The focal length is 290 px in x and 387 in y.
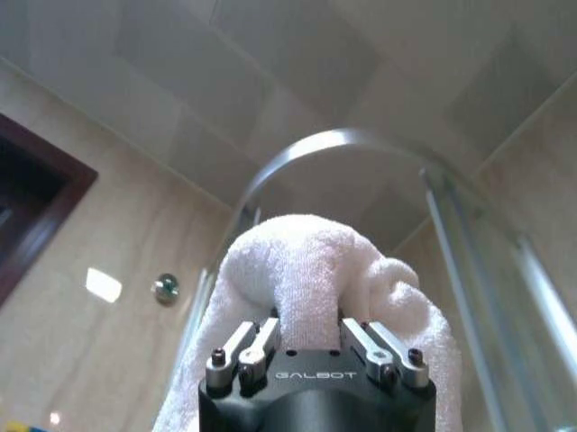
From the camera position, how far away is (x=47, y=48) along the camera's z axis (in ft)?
4.13

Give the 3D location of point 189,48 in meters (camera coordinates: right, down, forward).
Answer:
(-0.417, -0.528, 1.200)

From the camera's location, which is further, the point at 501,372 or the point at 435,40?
the point at 435,40

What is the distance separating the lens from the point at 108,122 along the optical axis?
4.596 ft

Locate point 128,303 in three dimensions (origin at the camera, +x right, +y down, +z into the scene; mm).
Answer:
(-596, 231, 1067)

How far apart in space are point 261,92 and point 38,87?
1032 mm

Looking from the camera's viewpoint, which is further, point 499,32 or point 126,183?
point 126,183

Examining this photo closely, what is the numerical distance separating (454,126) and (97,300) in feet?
4.76

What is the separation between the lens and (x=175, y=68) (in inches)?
49.08

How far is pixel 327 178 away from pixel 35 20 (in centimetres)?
132.4

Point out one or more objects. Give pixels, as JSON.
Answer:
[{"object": "towel", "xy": [306, 260]}]

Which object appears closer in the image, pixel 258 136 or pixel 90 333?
pixel 90 333

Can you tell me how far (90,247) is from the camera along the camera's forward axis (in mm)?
1091

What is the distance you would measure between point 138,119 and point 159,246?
0.49 meters

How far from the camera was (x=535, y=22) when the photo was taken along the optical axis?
1001 millimetres

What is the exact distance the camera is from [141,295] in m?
1.11

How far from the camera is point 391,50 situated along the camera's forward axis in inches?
43.33

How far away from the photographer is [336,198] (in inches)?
56.06
